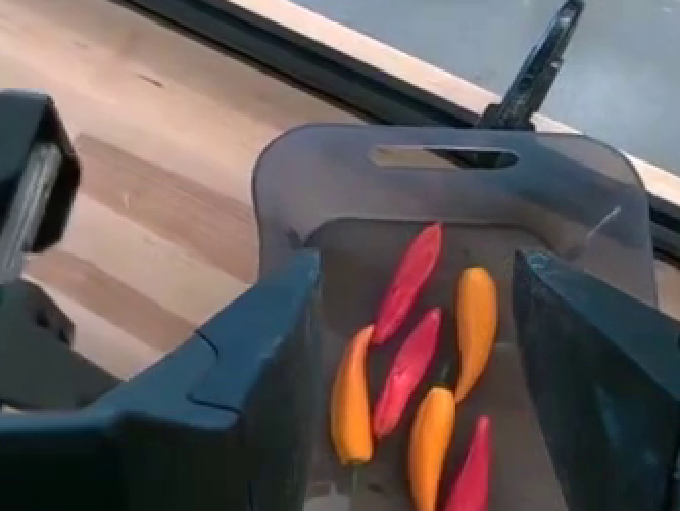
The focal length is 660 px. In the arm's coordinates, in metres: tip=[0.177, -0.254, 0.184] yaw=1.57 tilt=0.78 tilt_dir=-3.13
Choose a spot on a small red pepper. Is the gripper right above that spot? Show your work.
Small red pepper: pixel (413, 356)
Where the gripper would land: (403, 385)
Offset right in the image ≈ 0.005 m
Offset up in the image ≈ 0.011 m
Image right, in the arm's axes = (cos(yaw), sin(yaw)) = (cos(1.57), sin(1.57)) = (0.001, 1.000)
Image up, in the arm's axes = (-sin(yaw), cos(yaw)) = (-1.000, 0.001)
Move = offset right × image right + offset up × image up = 0.005 × (0.001, 1.000) + 0.011 × (-1.000, 0.001) = (-0.011, 0.005) m
Target = tip + move = (0.177, -0.254) + (-0.011, 0.005) = (0.166, -0.249) m
Length of the move = √((-0.011)² + 0.005²) = 0.012 m
Lined up (within 0.02 m)? 0.012 < 0.02, so yes
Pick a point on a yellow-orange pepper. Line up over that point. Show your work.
Yellow-orange pepper: pixel (350, 403)
Where the gripper would land: (403, 385)
Offset right in the image ≈ -0.021 m
Offset up in the image ≈ -0.007 m
Image right, in the arm's axes = (cos(yaw), sin(yaw)) = (cos(1.57), sin(1.57)) = (0.001, 1.000)
Image up, in the arm's axes = (-sin(yaw), cos(yaw)) = (-1.000, 0.001)
Move = offset right × image right + offset up × image up = -0.021 × (0.001, 1.000) + (-0.007) × (-1.000, 0.001) = (0.007, -0.021) m
Target = tip + move = (0.177, -0.254) + (0.007, -0.021) = (0.184, -0.275) m
Length of the move = √(0.007² + (-0.021)²) = 0.022 m
Lined up already (within 0.02 m)? 0.022 ≥ 0.02, so no
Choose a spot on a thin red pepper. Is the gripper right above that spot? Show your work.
Thin red pepper: pixel (419, 262)
Where the gripper would land: (403, 385)
Offset right in the image ≈ 0.008 m
Offset up in the image ≈ 0.052 m
Image right, in the arm's axes = (cos(yaw), sin(yaw)) = (cos(1.57), sin(1.57)) = (0.001, 1.000)
Image up, in the arm's axes = (-sin(yaw), cos(yaw)) = (-1.000, 0.001)
Move = offset right × image right + offset up × image up = 0.008 × (0.001, 1.000) + 0.052 × (-1.000, 0.001) = (-0.052, 0.008) m
Target = tip + move = (0.177, -0.254) + (-0.052, 0.008) = (0.125, -0.246) m
Length of the move = √((-0.052)² + 0.008²) = 0.053 m
Lined up (within 0.02 m)? 0.053 ≥ 0.02, so no
